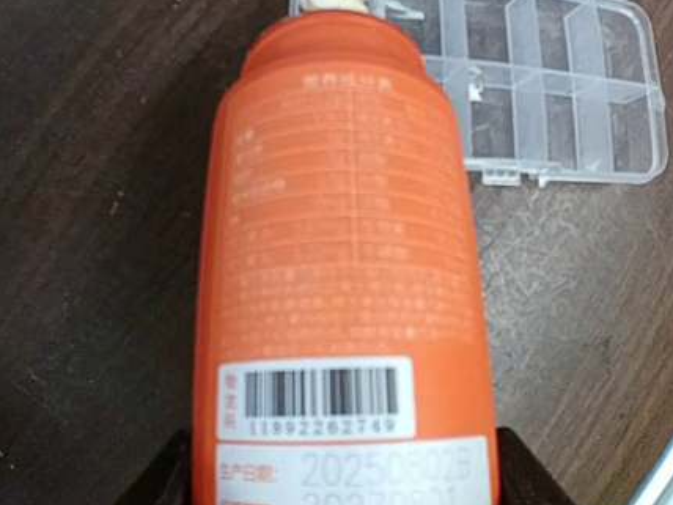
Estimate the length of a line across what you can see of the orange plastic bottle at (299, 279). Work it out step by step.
Actual span ≈ 4.5 cm
Opposite edges: (200, 279), (480, 279)
Span in the image = 480 - 200 = 280 px
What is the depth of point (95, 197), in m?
0.15
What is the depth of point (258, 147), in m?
0.08
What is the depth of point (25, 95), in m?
0.15
